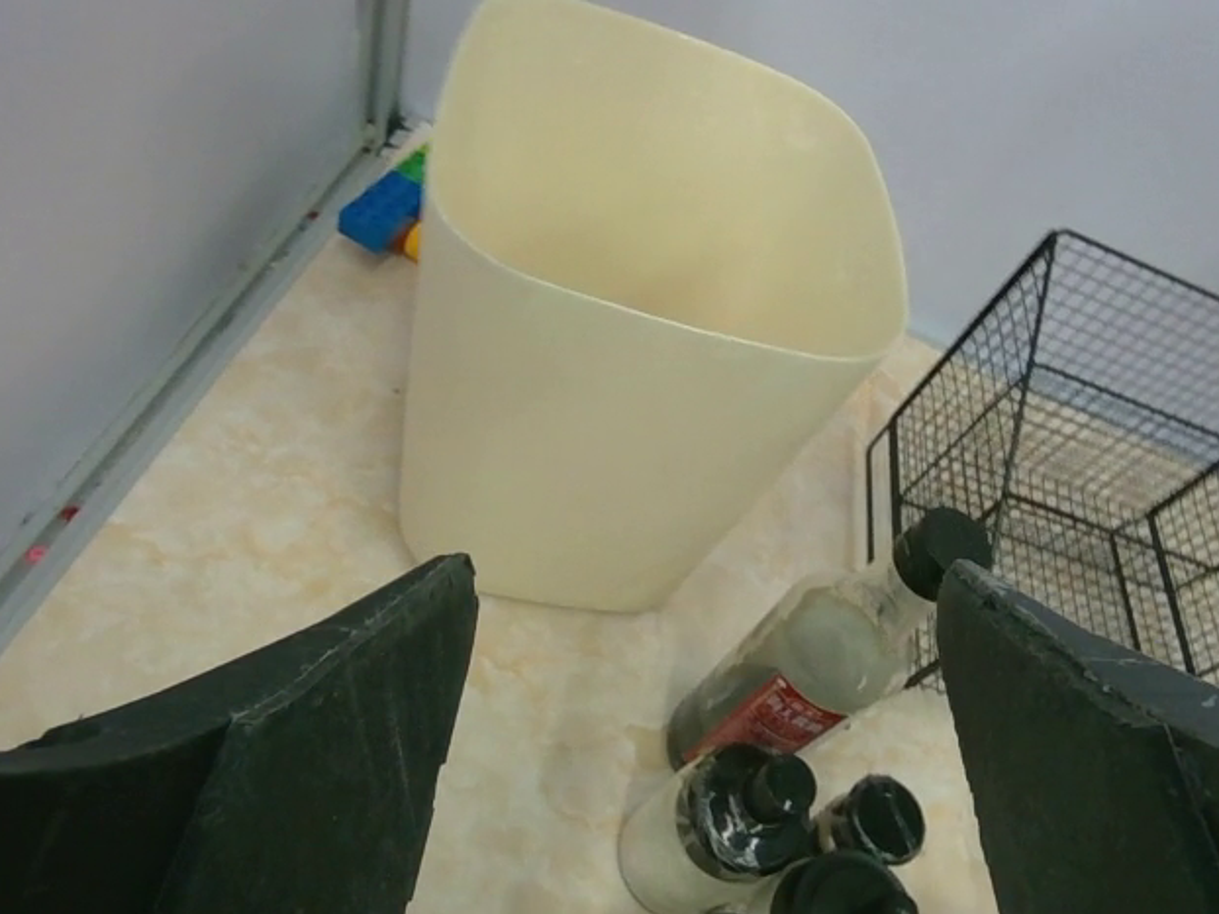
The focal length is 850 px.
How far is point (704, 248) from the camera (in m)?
0.52
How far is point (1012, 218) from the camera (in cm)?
74.1
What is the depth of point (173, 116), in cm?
47.1
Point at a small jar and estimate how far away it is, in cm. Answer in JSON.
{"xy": [716, 832], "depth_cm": 36.4}
